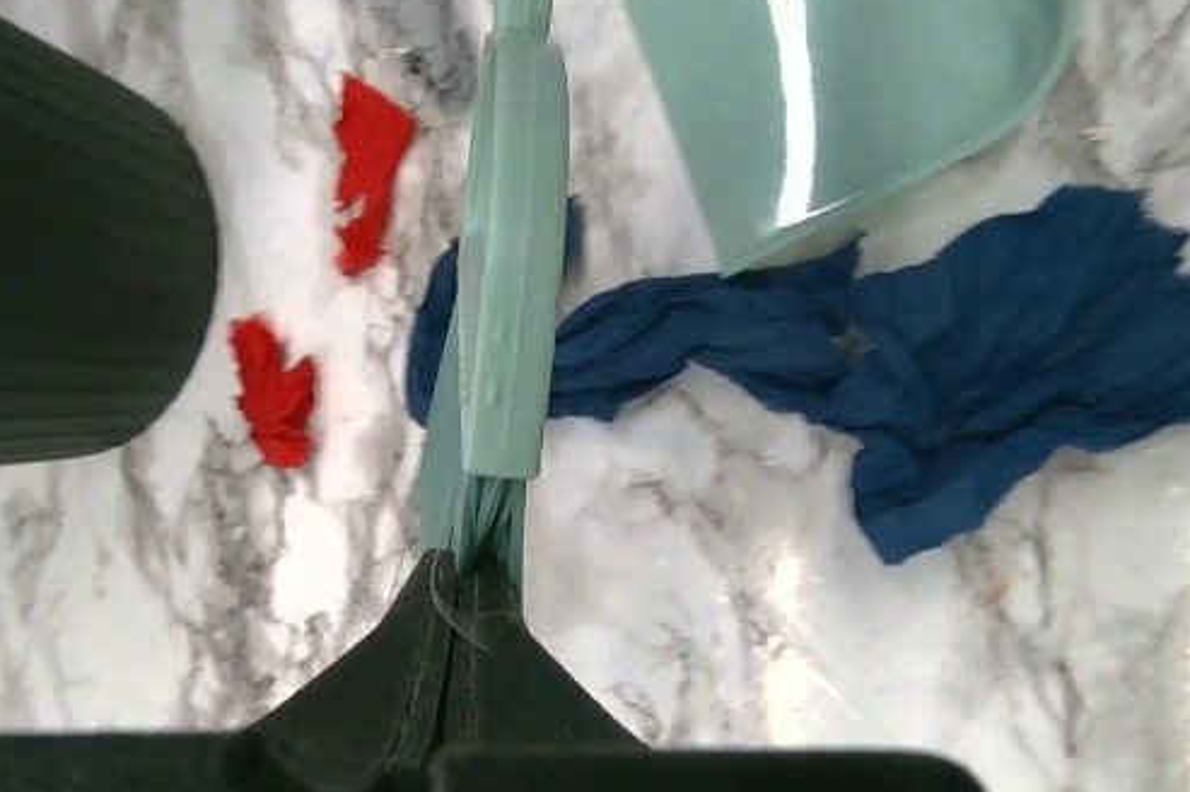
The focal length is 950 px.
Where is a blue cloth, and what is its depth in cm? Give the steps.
Location: (1053, 329)
Endpoints: (871, 275), (930, 546)
Apparent size = sqrt((930 - 871)^2 + (546 - 275)^2) = 277 px
True size ≈ 8.4 cm
Distance from the camera = focal length * true size / apparent size = 950 * 8.4 / 277 = 28.8 cm
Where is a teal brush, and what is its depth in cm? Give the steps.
Location: (493, 370)
Endpoints: (467, 217), (562, 231)
Apparent size = sqrt((562 - 467)^2 + (231 - 217)^2) = 96 px
True size ≈ 1.2 cm
Distance from the camera = focal length * true size / apparent size = 950 * 1.2 / 96 = 11.9 cm
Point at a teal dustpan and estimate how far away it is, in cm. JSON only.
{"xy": [848, 27], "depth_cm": 31.8}
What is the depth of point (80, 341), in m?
0.370
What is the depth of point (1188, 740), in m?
0.282
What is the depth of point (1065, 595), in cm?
29.5
